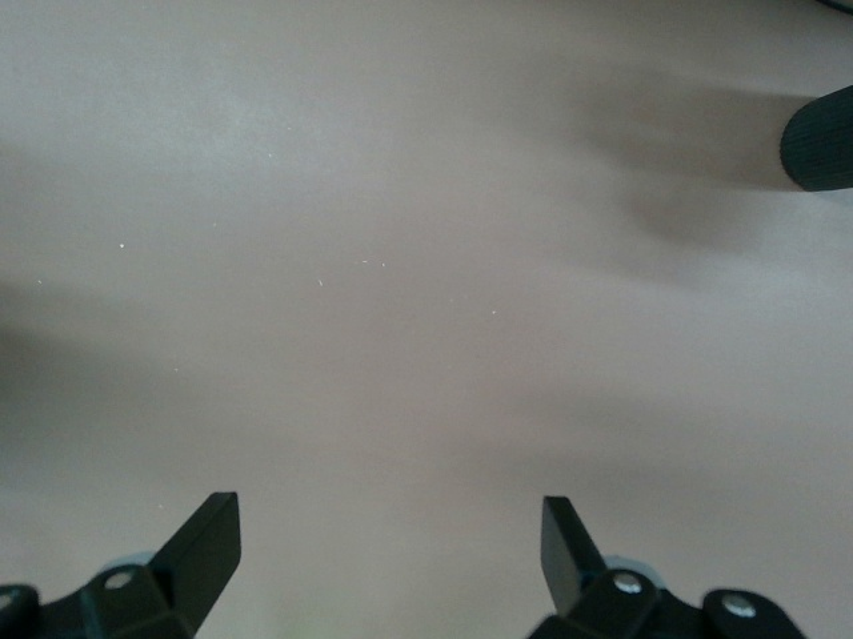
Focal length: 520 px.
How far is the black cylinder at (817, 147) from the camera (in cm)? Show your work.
Physical size ~ 8.8 cm
Edge pixels: (817, 100), (817, 191)
Size in pixels = 191 - 100 = 91 px
Distance from the camera = focal length * physical size / size in pixels = 520 * 8.8 / 91 = 50.3 cm
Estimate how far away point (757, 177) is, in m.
0.54
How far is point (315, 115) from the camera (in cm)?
53.5
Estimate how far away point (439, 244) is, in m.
0.56
